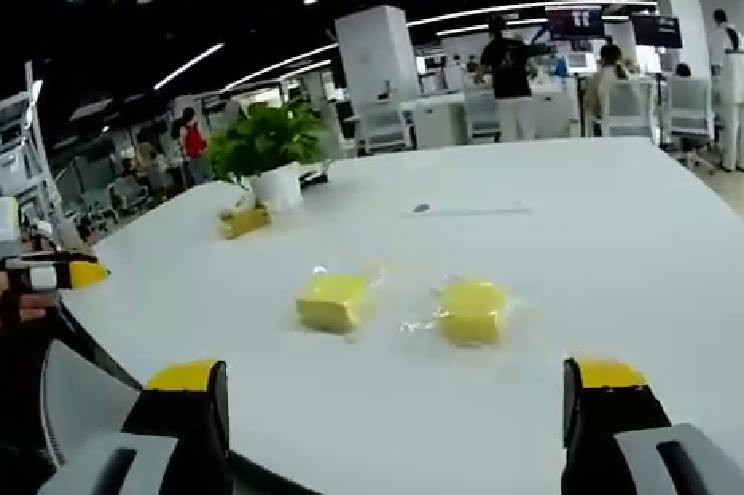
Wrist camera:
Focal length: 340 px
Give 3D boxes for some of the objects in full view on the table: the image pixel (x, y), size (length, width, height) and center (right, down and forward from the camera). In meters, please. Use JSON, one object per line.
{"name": "yellow wrapped block", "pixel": [472, 312], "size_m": [0.073, 0.062, 0.041], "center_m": [0.117, 0.078, 0.374]}

